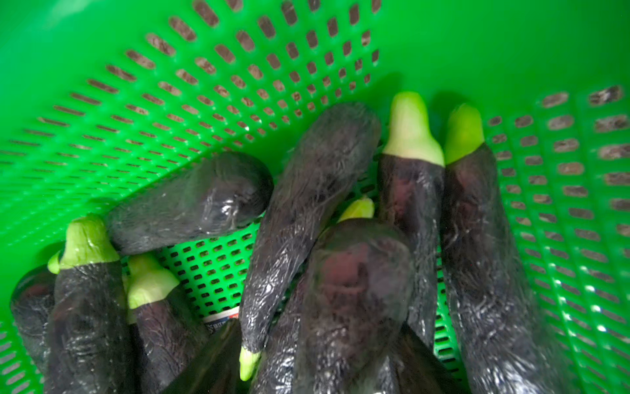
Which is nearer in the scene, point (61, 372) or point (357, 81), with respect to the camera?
point (357, 81)

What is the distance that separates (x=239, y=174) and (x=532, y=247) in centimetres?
13.7

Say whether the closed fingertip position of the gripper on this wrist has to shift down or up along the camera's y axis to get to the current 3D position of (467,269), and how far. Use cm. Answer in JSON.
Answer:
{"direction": "up", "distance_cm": 2.4}

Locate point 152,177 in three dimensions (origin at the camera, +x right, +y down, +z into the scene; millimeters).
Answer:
(-83, -12, 115)

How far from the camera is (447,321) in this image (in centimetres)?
12.8

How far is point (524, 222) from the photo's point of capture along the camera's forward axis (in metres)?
0.098

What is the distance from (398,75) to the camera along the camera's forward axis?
0.296 ft

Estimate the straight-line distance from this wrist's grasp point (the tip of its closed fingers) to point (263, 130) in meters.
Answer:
0.086

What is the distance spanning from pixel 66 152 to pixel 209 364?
0.312 feet

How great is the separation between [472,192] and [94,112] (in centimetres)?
14.6

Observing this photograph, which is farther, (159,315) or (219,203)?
(159,315)

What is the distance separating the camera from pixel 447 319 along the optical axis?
12.8cm

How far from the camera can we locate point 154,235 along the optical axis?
0.120 m

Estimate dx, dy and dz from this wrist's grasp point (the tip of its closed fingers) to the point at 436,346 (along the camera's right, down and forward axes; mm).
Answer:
(73, 29, 36)

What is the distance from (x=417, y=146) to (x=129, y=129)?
0.378ft

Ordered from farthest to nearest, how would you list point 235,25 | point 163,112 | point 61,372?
point 61,372 > point 163,112 > point 235,25

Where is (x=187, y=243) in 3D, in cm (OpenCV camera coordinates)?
(-8.7, 2.7, 15.5)

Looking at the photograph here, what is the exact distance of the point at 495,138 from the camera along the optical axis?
3.85 inches

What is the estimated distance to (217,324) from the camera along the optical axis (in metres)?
0.158

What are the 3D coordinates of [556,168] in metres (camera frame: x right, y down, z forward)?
(0.090, -0.012, 0.080)

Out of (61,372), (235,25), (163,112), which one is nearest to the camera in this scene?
(235,25)

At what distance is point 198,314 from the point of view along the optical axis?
157mm

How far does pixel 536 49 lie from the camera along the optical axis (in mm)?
71

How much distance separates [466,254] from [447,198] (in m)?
0.023

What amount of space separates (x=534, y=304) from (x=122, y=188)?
202mm

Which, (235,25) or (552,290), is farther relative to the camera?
(552,290)

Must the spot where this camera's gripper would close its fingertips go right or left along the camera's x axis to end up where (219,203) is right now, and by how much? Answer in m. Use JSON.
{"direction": "left", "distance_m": 0.043}
